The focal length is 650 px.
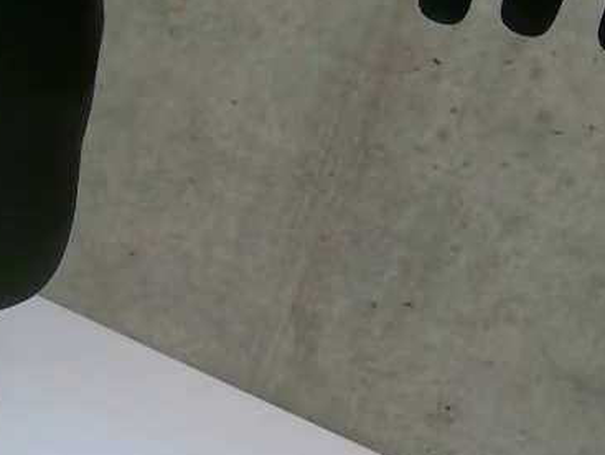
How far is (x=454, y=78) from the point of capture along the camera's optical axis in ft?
2.24

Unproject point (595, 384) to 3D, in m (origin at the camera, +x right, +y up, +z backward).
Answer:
(0.296, -0.159, -0.639)

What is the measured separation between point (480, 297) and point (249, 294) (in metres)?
0.27

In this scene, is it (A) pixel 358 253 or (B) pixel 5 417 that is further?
(A) pixel 358 253

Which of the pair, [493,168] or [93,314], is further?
[93,314]

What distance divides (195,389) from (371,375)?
0.20m

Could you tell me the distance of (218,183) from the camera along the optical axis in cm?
77.7

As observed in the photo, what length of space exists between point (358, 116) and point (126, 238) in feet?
1.08

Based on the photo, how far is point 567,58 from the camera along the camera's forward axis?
0.64 m

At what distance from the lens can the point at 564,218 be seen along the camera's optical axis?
2.120ft

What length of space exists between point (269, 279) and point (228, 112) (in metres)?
0.20

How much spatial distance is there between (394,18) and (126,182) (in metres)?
0.38

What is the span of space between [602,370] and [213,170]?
48.0 centimetres

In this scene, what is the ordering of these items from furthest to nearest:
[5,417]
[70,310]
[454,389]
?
[70,310], [454,389], [5,417]

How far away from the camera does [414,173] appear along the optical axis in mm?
698

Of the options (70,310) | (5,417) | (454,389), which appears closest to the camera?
(5,417)

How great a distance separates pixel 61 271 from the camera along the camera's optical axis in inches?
33.67

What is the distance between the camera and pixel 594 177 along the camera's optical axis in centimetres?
63.5

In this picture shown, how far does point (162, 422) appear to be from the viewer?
0.63 m

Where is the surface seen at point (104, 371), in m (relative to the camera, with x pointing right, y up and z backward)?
(-0.208, -0.152, -0.699)

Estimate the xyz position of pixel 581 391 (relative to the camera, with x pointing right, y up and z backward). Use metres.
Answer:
(0.283, -0.167, -0.644)

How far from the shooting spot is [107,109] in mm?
827
